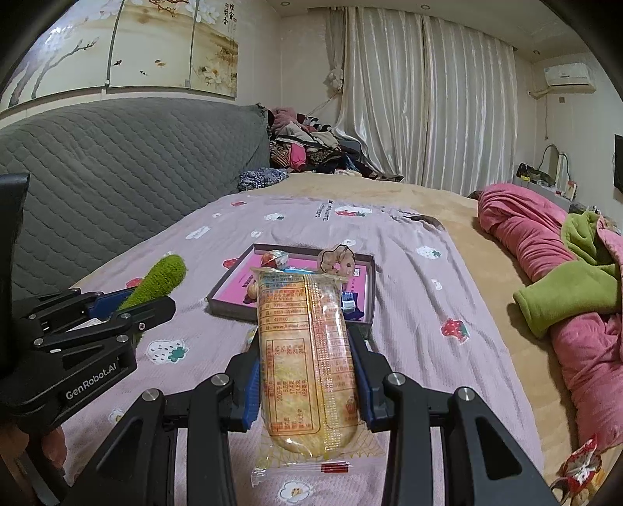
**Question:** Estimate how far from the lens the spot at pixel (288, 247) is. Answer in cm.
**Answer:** About 59.6 centimetres.

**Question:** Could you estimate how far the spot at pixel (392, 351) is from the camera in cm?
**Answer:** It's 34.3 centimetres away.

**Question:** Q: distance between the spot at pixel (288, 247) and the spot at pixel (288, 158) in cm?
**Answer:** I'd say 145.0 centimetres.

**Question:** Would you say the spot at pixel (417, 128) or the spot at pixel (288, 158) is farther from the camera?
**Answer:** The spot at pixel (417, 128) is the more distant one.

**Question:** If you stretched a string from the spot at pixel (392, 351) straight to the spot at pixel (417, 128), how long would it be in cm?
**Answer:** That's roughly 269.4 centimetres.

